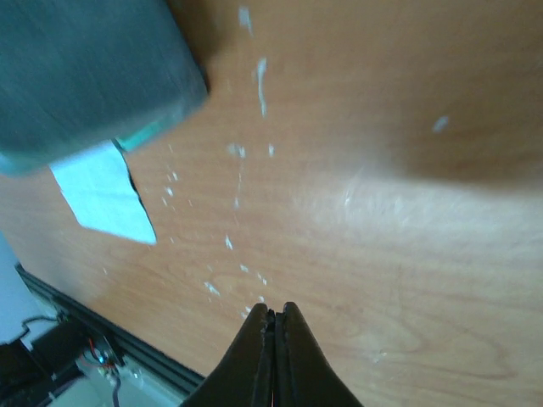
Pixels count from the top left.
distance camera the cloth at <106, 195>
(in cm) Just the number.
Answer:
25.2
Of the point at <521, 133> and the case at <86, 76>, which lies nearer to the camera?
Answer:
point at <521, 133>
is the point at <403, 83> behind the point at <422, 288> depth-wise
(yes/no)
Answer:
No.
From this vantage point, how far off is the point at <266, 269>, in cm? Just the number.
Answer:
17.6
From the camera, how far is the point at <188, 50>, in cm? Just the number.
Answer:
13.4
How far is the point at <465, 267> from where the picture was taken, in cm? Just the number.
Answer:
11.0
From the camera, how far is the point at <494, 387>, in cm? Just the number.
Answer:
12.6
